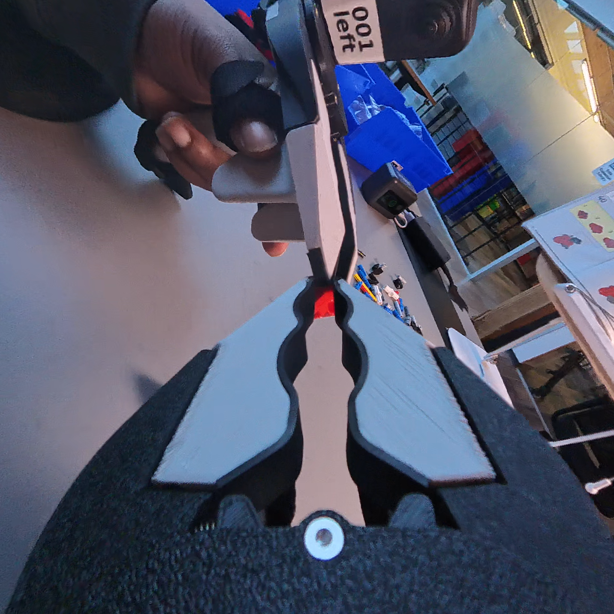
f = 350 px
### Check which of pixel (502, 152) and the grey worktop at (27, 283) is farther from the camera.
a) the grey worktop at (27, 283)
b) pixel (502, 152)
b

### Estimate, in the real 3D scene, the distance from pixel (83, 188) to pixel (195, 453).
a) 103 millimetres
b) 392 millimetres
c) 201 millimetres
c

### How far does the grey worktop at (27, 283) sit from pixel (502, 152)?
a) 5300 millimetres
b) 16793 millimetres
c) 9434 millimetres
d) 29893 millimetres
a

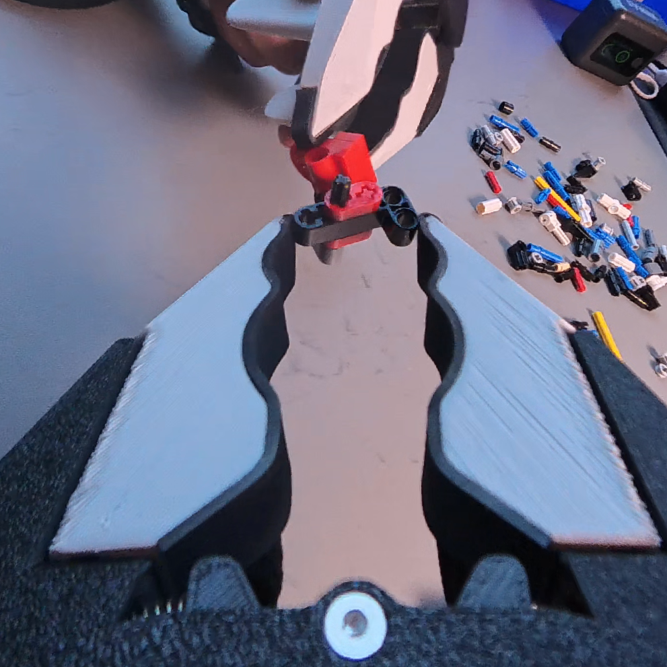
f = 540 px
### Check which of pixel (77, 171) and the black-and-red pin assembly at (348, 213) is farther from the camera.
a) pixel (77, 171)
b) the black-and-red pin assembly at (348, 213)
a

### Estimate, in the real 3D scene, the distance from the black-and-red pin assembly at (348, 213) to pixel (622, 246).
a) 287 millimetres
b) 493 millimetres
a

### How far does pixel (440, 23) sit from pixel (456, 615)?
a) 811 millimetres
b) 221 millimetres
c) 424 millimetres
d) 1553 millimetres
b

